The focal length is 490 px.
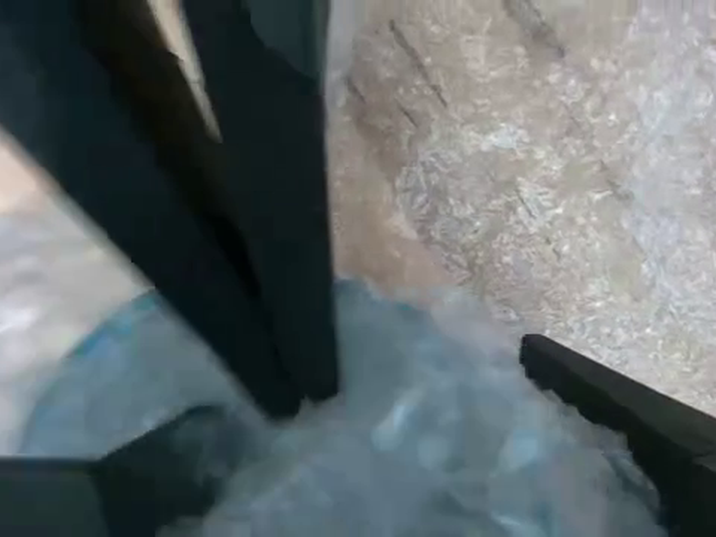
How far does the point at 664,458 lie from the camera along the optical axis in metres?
0.06

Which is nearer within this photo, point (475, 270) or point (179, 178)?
point (179, 178)

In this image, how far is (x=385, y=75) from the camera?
17.2cm

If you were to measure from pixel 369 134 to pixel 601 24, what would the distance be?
0.09 metres

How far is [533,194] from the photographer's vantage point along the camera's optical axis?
0.552 feet

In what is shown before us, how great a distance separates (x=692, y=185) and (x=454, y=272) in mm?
88

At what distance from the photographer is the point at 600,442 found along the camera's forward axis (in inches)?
2.93

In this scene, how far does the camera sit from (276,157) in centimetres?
5.1

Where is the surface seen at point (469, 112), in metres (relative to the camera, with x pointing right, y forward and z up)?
(0.039, 0.170, 0.055)

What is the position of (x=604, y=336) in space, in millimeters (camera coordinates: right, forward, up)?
(87, 166, -24)

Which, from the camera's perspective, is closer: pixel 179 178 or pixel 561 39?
pixel 179 178

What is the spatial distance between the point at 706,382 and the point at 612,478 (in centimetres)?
12.4

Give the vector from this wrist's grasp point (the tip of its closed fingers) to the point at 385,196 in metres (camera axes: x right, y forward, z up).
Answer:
(-0.003, 0.064, 0.045)

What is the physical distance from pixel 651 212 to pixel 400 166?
0.09 meters

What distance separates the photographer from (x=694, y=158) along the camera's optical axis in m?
0.16

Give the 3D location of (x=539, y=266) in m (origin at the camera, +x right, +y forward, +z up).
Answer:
(0.064, 0.168, 0.001)

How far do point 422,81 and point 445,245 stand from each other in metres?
0.06

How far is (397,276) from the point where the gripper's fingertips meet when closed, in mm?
66

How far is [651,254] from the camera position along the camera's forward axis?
165mm

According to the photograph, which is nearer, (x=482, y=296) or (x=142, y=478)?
(x=142, y=478)

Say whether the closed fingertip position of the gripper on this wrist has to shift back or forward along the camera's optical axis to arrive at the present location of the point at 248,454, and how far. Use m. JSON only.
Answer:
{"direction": "back", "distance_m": 0.044}

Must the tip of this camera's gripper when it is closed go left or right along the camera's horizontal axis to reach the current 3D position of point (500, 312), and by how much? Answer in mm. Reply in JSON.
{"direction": "right", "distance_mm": 37}

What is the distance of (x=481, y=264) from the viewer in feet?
0.56

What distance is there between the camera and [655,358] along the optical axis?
0.541 feet
